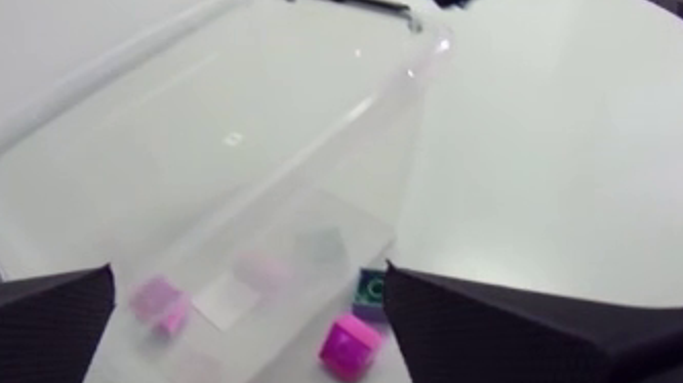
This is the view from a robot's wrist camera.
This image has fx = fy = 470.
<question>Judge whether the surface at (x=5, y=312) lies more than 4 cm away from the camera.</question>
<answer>Yes</answer>
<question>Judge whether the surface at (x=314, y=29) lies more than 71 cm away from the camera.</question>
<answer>No</answer>
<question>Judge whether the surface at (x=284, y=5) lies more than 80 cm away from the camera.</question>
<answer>No</answer>
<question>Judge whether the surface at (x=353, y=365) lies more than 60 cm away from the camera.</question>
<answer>No</answer>
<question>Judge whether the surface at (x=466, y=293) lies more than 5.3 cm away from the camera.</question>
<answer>Yes</answer>
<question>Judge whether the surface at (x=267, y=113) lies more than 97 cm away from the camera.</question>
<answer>No</answer>
